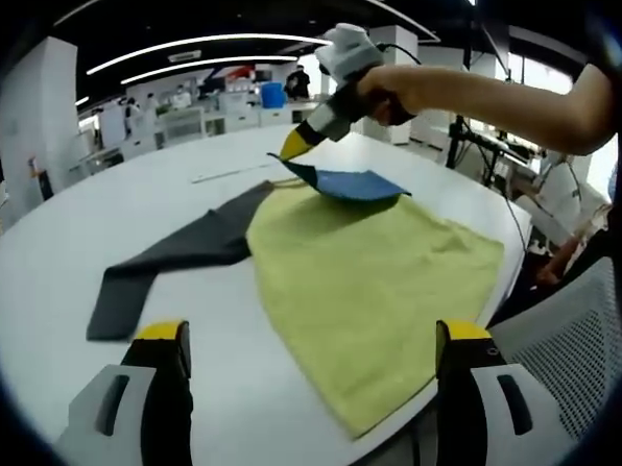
Under 0.12 metres from the camera, the dark grey sleeve near x=167, y=261?
Options: No | Yes
=> No
Quick one: depth of the shirt near x=371, y=266?
Options: 0.66 metres | 0.26 metres | 1.04 metres | 0.42 metres
=> 0.26 metres
Can you tell me whether the point at x=431, y=113 or the point at x=456, y=289 is closer to the camera?
Options: the point at x=431, y=113 | the point at x=456, y=289
=> the point at x=456, y=289
Is the point at x=191, y=326 out past 0.1 metres from the camera?
Options: Yes | No
=> Yes
What is the depth value of the point at x=358, y=199?
Options: 0.22 metres | 0.38 metres | 0.65 metres | 0.13 metres
=> 0.38 metres
Tell me the distance from the viewpoint to the point at x=254, y=53.
Options: 8.90 metres | 5.09 metres | 2.91 metres | 15.55 metres
=> 5.09 metres
